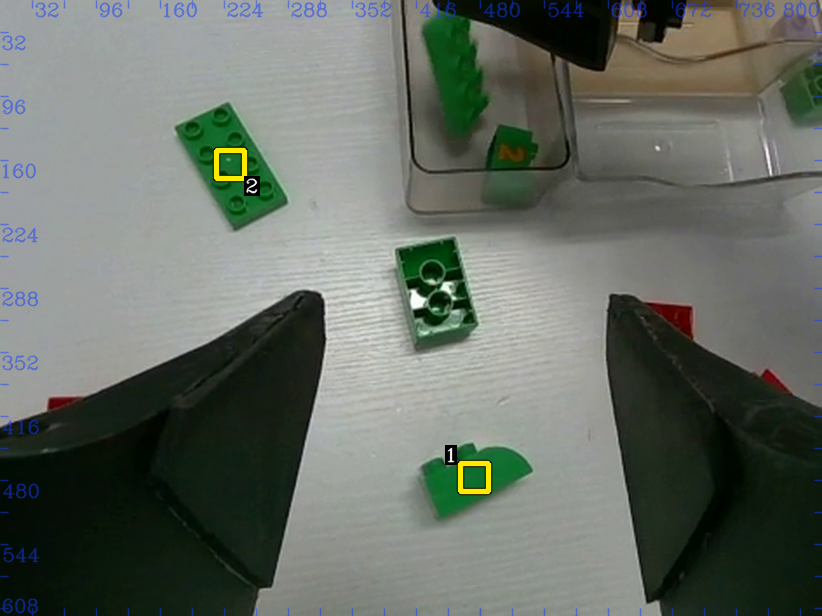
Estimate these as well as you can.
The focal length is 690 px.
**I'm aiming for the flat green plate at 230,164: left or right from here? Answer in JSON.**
{"answer": "left"}

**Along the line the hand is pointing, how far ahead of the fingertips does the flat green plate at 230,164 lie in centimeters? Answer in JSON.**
{"answer_cm": 17.2}

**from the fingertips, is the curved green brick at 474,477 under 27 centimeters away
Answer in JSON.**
{"answer": true}

